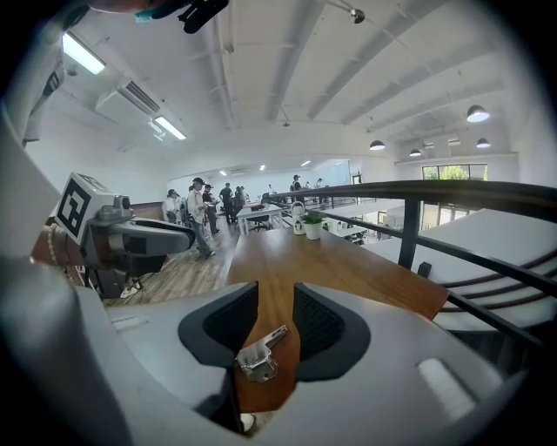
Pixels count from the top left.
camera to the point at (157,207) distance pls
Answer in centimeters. 343.3 cm
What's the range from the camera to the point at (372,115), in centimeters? 305.8 cm
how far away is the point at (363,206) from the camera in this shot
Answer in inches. 179.4 in
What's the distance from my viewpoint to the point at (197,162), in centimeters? 378.6 cm
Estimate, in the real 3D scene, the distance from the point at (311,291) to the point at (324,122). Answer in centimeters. 516.1 cm
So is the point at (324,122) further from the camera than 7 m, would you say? no
